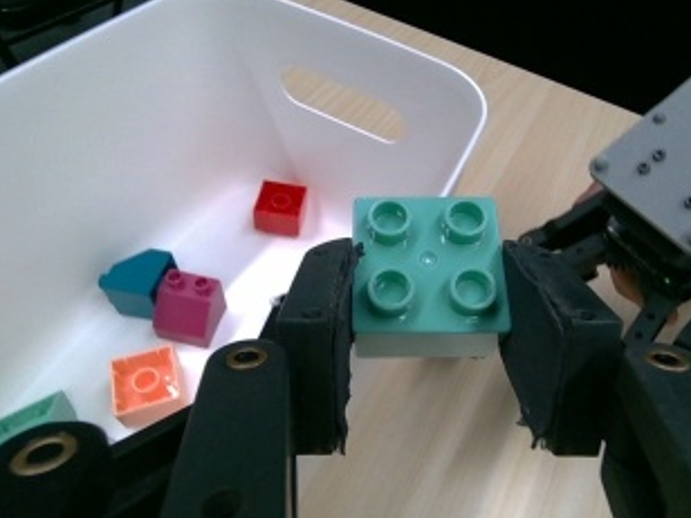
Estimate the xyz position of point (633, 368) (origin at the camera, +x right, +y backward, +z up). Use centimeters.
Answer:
(3.8, -6.0, -1.4)

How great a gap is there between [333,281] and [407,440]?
221 mm

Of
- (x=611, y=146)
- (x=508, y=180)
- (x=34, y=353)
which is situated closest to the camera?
(x=611, y=146)

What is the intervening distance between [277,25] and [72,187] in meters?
0.14

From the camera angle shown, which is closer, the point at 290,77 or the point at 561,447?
the point at 561,447

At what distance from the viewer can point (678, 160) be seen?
0.551 ft

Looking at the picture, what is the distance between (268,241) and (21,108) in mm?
162

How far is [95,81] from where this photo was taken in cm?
24.6

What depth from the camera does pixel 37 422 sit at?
24.2cm

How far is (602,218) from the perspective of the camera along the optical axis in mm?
235

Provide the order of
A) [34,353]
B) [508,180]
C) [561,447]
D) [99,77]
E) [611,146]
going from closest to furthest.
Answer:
[561,447] → [611,146] → [99,77] → [34,353] → [508,180]

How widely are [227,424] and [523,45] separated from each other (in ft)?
2.81

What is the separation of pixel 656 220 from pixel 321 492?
0.681ft

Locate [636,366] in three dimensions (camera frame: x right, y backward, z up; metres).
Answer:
(0.038, -0.061, -0.014)

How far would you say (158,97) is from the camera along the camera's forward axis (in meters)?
0.28

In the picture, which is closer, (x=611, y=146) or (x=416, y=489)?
(x=611, y=146)

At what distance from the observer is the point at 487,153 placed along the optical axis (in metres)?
0.42

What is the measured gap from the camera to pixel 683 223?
162 millimetres

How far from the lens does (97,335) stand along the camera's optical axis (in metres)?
0.30

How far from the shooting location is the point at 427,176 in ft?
0.94

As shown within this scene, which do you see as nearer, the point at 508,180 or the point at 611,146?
the point at 611,146

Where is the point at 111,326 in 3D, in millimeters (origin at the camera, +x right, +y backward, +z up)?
(-140, -305, -40)

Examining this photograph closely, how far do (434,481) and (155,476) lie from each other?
0.23 meters
